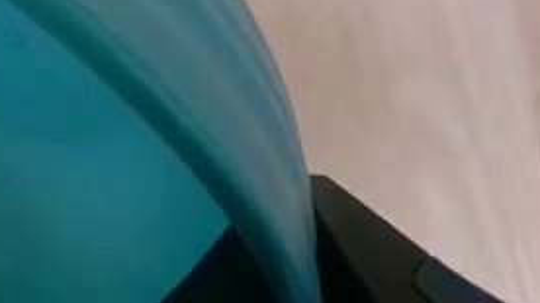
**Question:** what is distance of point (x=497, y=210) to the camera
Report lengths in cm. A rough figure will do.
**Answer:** 23cm

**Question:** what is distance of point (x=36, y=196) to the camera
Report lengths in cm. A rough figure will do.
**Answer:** 13cm

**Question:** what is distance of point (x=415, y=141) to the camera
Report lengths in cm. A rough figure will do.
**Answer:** 23cm

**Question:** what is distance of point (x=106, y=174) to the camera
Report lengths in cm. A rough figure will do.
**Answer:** 13cm

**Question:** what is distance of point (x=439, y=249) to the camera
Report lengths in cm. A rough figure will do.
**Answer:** 23cm

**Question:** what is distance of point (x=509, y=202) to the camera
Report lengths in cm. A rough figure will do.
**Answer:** 23cm

